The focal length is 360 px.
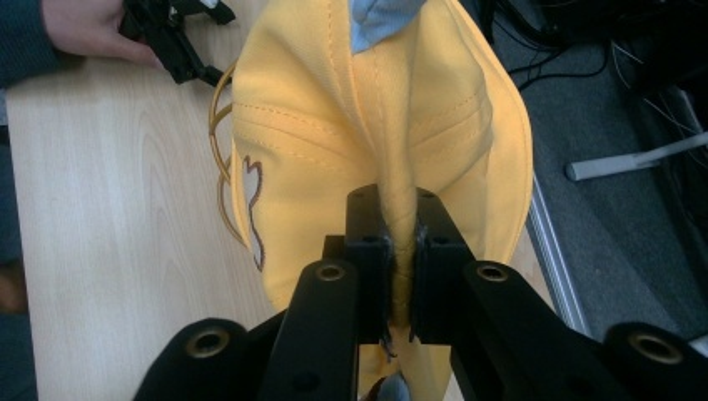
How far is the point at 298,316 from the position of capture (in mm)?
61

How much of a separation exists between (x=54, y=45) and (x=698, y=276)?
6.908 feet

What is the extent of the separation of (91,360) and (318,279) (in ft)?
1.306

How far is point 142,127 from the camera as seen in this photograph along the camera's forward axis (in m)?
0.413

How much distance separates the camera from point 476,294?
0.066m

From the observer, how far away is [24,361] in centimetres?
35.4

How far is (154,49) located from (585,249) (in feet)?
4.863

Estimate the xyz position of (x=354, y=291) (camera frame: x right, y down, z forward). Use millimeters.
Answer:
(0, 17, 67)

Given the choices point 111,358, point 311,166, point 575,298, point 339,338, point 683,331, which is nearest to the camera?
point 339,338

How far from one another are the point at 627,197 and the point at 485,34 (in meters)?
0.881

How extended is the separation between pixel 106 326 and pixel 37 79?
0.277 meters

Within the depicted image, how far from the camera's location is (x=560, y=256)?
4.248 ft

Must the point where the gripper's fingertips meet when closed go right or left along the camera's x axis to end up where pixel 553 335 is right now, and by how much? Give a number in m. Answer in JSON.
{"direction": "right", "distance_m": 0.022}

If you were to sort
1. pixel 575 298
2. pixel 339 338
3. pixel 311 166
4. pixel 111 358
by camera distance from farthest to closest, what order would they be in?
pixel 575 298
pixel 111 358
pixel 311 166
pixel 339 338

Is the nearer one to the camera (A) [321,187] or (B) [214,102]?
(A) [321,187]

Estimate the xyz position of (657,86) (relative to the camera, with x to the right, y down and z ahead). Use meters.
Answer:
(1.112, -0.417, 1.319)

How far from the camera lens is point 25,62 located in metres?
0.365

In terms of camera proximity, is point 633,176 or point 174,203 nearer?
point 174,203

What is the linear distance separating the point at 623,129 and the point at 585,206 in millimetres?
462

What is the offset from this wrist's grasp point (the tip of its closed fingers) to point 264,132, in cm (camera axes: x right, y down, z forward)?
(-4.0, -3.0, 1.4)

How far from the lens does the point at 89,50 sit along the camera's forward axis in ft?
1.236

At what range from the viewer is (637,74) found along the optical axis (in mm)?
1674

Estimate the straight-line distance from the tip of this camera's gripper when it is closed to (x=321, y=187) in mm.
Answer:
29

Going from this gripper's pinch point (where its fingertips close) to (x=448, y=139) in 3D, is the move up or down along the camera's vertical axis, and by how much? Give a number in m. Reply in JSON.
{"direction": "up", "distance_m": 0.028}

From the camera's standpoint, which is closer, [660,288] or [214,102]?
[214,102]

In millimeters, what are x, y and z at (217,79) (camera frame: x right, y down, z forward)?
(-157, -140, 420)

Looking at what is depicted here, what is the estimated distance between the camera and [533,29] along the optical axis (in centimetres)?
151.2
